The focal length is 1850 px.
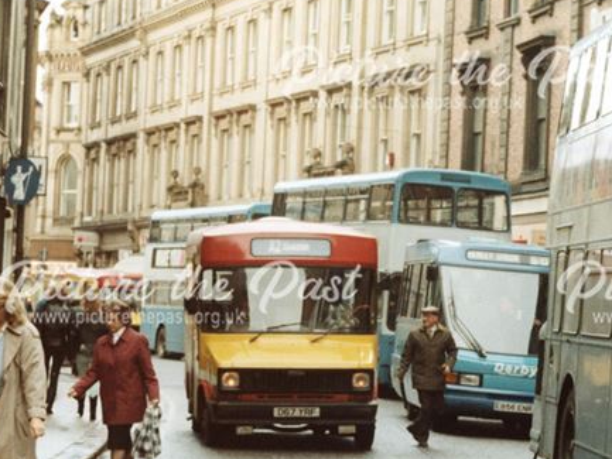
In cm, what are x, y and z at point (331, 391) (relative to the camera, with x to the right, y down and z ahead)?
(30, 195, 2226)

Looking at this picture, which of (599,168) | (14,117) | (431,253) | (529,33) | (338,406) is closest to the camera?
(599,168)

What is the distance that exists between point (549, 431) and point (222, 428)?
6.12m

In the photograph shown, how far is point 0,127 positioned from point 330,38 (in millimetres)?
34158

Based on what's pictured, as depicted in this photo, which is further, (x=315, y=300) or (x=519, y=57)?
(x=519, y=57)

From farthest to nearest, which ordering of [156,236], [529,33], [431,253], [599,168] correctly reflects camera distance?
[156,236], [529,33], [431,253], [599,168]

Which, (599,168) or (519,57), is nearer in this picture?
(599,168)

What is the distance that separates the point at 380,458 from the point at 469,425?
854 centimetres

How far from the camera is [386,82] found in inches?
2406

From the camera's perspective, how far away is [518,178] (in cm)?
4856

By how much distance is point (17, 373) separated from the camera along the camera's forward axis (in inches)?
450

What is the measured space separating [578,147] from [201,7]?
207ft

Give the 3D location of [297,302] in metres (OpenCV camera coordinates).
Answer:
(-0.10, 0.91, 22.87)

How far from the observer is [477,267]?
28.5m

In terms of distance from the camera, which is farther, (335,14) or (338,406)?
(335,14)

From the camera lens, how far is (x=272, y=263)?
2302cm

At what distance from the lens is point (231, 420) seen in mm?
22069

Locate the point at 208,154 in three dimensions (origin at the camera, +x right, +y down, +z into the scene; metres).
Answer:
(-3.99, -3.08, 77.01)

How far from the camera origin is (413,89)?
5877 cm

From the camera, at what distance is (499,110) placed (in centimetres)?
5128

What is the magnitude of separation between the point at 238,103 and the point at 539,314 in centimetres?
4696

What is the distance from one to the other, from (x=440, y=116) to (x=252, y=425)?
34.6 metres

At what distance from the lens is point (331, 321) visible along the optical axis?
900 inches
